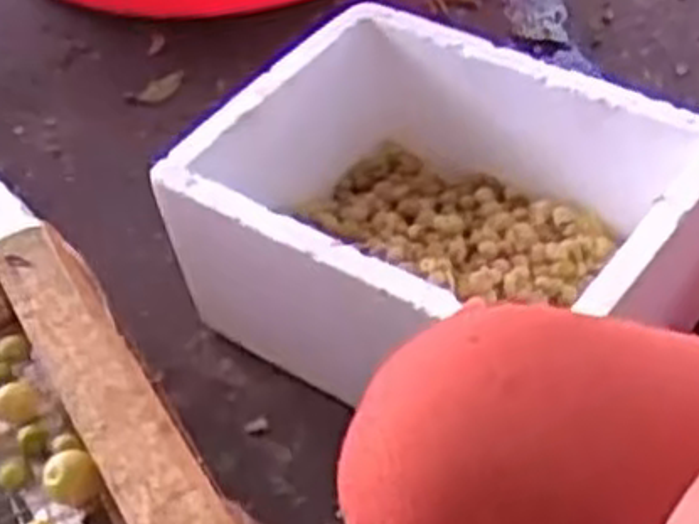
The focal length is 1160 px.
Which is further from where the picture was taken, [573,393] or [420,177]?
[420,177]

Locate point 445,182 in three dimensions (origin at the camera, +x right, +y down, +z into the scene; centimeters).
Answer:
(8.5, -7.0, 101.9)

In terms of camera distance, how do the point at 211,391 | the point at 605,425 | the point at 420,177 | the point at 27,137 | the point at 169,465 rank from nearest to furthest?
the point at 605,425 < the point at 169,465 < the point at 211,391 < the point at 420,177 < the point at 27,137

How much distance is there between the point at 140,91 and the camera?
1260 mm

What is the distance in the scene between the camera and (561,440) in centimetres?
33.8

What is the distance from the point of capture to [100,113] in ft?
4.075

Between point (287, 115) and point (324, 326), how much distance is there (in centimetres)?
19.0

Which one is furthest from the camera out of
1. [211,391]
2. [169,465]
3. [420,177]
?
[420,177]

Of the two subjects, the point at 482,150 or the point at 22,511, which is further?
the point at 482,150

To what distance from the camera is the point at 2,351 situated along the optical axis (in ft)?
1.599

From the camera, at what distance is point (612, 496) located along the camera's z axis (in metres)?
0.338

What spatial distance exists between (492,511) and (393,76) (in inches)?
26.87

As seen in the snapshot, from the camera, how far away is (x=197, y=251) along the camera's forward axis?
89.8cm

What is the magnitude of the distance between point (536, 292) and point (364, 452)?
531 millimetres

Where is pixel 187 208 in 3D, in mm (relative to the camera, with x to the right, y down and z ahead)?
(-117, -39, 854)

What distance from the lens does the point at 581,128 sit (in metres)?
0.904

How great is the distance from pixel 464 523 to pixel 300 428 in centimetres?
57.6

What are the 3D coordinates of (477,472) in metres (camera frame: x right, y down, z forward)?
(0.038, 0.062, 0.339)

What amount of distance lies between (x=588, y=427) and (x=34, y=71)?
1.202 m

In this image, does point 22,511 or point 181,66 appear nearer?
point 22,511

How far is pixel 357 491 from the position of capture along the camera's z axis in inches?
14.68

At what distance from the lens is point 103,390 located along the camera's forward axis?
43.7cm

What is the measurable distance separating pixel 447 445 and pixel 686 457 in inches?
2.82
